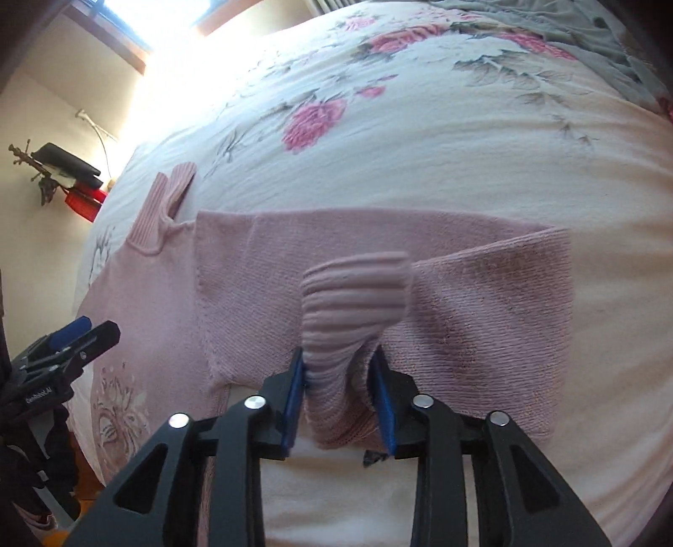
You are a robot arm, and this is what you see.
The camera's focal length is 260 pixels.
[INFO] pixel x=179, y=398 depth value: 9 inches
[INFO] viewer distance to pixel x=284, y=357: 7 inches
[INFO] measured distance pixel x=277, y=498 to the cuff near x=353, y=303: 8 inches
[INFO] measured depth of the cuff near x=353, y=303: 4 inches
